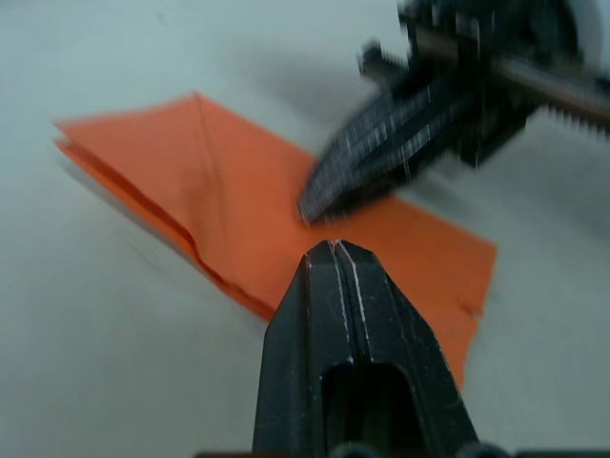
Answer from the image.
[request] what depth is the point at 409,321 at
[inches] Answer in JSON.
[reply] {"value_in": 2.6}
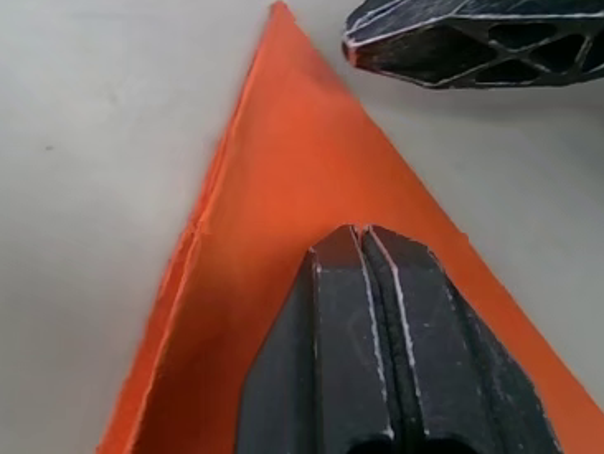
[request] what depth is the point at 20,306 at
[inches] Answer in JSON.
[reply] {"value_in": 3.6}
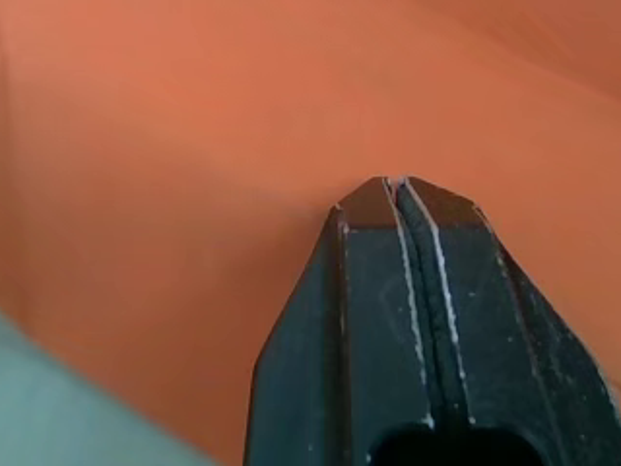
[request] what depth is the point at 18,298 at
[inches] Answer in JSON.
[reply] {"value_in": 3.9}
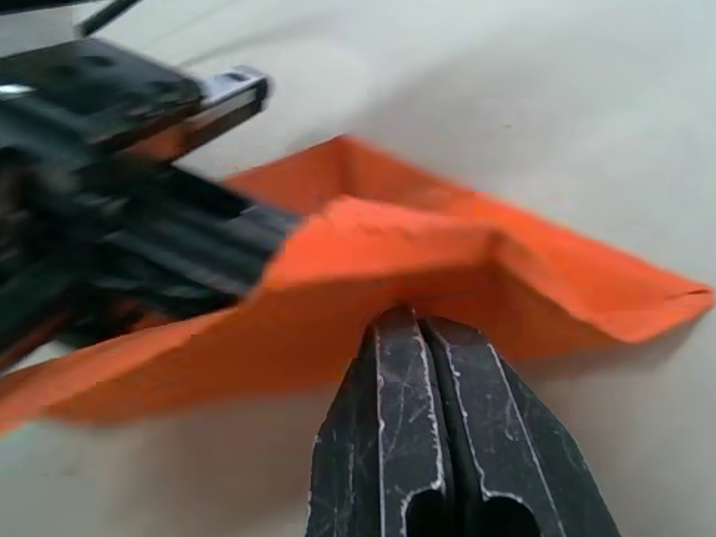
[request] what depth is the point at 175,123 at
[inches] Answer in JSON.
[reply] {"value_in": 4.7}
